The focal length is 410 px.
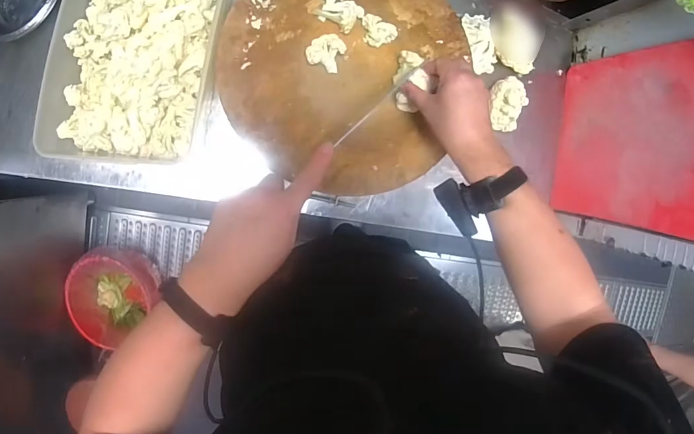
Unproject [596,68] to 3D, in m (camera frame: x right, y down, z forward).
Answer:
(0.467, -0.282, 0.627)

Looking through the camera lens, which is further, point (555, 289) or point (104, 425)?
point (555, 289)

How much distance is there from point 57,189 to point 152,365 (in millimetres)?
780

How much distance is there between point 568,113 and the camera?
69.0 centimetres

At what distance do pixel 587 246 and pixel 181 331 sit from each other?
6.328 ft

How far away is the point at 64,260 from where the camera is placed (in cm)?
99.8

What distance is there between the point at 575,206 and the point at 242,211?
0.578 metres

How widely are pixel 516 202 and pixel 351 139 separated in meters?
0.237

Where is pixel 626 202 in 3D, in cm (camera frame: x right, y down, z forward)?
(43.5, -2.6, 52.9)

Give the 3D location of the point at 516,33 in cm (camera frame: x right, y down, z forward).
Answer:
(28.5, -31.1, 59.6)

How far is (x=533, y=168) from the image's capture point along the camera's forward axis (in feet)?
2.325

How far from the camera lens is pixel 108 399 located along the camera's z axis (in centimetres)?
30.0

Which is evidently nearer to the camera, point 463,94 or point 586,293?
point 586,293

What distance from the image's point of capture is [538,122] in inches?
27.50

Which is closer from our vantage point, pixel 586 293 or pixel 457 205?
pixel 586 293

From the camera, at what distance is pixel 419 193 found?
67.5cm

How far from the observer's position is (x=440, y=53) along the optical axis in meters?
0.547

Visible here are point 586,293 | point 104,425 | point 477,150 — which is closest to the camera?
point 104,425

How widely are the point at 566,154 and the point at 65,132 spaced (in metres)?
0.841

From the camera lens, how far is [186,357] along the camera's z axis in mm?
343

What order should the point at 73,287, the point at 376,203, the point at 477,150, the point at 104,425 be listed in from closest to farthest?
the point at 104,425 → the point at 477,150 → the point at 376,203 → the point at 73,287

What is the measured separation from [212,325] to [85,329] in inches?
37.34

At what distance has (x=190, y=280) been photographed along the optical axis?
36.7 cm
